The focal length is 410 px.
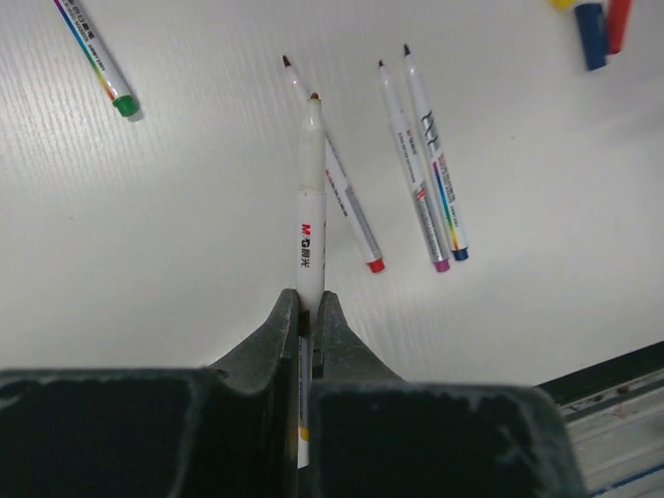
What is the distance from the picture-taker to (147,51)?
8.49 inches

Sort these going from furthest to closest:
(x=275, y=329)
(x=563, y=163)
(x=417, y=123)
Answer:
(x=563, y=163), (x=417, y=123), (x=275, y=329)

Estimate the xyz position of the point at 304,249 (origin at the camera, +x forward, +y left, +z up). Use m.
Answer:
(0.136, 0.009, 0.001)

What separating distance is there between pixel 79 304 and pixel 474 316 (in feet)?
0.786

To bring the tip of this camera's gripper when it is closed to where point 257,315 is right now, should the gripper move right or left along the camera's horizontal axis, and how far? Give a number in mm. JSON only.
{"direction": "left", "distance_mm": 45}

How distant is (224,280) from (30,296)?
0.335 ft

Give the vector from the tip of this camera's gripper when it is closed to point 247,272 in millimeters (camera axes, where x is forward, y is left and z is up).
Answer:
(88, 50, 7)

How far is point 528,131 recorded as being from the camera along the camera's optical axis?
0.868 ft

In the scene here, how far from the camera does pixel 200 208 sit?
0.229 meters

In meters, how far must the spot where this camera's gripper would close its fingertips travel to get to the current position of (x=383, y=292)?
0.111

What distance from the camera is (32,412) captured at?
32mm

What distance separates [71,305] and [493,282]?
0.839 ft

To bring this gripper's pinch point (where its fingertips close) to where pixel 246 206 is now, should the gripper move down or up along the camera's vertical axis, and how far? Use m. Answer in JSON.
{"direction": "up", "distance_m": 0.044}

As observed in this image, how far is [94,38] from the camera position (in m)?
0.206

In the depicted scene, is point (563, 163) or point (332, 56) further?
point (563, 163)

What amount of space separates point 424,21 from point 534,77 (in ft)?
0.269

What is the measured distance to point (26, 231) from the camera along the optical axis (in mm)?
212

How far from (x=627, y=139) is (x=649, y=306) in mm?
124

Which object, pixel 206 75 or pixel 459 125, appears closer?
pixel 206 75

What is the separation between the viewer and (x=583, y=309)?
287 mm

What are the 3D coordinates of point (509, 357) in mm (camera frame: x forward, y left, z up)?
(279, -124, -73)

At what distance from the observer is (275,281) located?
24.1cm

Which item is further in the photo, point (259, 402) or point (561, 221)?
point (561, 221)

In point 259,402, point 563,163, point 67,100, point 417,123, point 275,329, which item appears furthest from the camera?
point 563,163

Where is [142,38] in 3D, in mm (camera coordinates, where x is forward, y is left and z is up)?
(214, 100, 114)

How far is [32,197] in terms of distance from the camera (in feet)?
0.694
